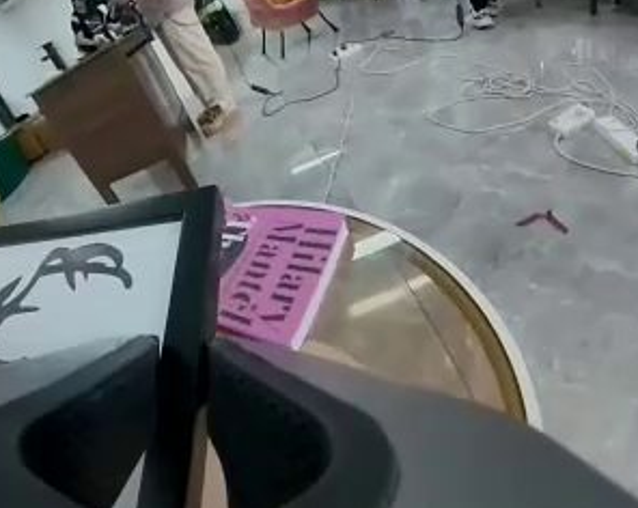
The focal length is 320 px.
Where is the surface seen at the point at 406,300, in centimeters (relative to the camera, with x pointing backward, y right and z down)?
(-32.4, 8.1, 4.3)

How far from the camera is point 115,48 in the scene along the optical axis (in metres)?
0.885

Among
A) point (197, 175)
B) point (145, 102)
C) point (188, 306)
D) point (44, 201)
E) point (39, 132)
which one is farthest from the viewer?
point (39, 132)

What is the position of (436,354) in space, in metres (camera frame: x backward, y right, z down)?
(-0.289, 0.099, 0.083)

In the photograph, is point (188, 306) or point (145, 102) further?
point (145, 102)

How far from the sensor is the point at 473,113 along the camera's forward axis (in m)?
1.246

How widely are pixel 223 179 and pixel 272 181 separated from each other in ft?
0.876

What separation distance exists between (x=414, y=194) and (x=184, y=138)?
3.717ft

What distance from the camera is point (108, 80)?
95.5cm

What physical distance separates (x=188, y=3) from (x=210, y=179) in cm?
99.6

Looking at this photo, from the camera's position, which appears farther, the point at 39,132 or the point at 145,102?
the point at 39,132

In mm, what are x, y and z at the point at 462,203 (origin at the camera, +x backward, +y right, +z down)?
(-983, 419, -131)

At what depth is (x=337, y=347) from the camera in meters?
0.308

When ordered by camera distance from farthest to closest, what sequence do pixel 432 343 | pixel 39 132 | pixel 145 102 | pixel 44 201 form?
pixel 39 132 > pixel 44 201 > pixel 145 102 > pixel 432 343

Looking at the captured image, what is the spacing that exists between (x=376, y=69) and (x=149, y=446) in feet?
6.666

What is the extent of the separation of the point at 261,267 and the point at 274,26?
2768 millimetres

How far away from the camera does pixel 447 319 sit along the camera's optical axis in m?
0.304

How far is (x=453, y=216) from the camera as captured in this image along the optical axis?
3.155 feet

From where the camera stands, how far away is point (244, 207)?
0.416 m

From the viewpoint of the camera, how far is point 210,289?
0.355 ft

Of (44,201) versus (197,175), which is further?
(44,201)

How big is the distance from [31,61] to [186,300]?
20.460ft

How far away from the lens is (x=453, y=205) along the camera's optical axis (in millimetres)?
989
